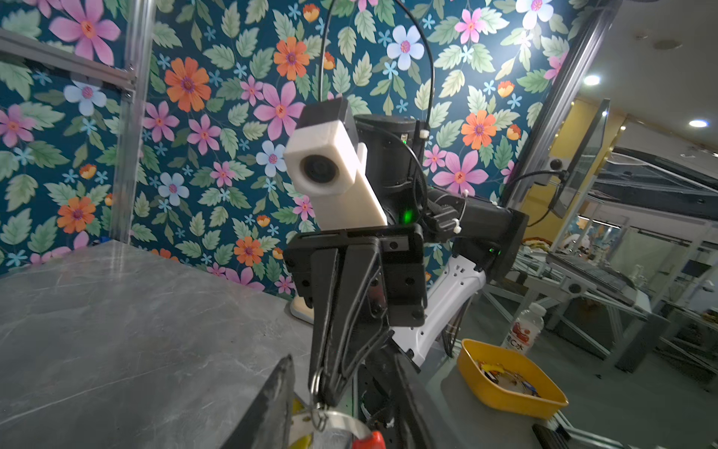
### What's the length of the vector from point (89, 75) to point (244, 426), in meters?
0.763 meters

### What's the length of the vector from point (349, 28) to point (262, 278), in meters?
0.667 meters

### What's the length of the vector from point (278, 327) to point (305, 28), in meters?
0.671 meters

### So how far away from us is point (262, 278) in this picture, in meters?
0.775 meters

